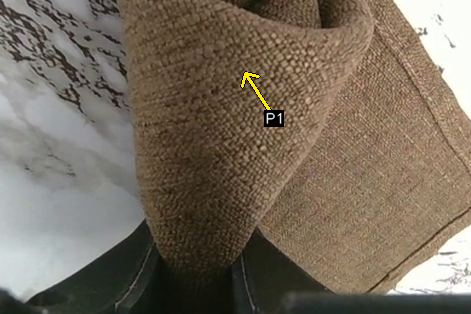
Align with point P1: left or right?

My answer: right.

